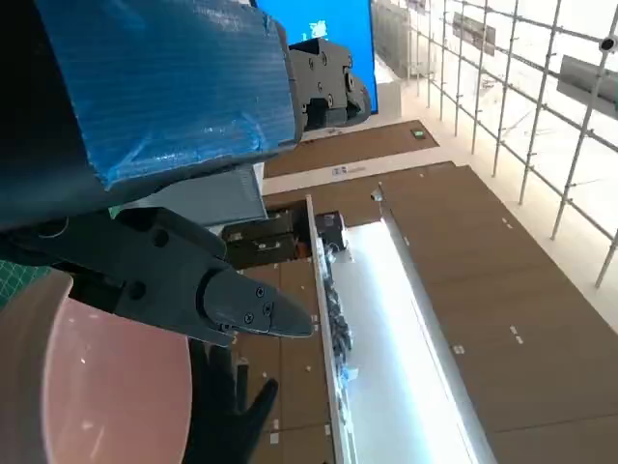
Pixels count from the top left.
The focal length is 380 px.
1. Depth estimate for the point at [536, 277], please. No need to be exact. Don't use digits.
Eight feet.
2. Which has more distance from the camera: the point at [471, 324] or the point at [541, 375]?
The point at [471, 324].
3. If I'm looking through this camera, how far away is the point at [428, 304]? No need to be exact. Don't use digits.
Eight feet.
4. am i right that the point at [416, 228] is further from camera than the point at [382, 385]
Yes.
5. What distance separates the point at [474, 153] from the camera? No need to be exact. Don't use digits.
Twelve feet.
6. Judging from the image, how far is the point at [471, 324] from the point at [536, 277]? No need to be exact. Don't use digits.
Two feet.
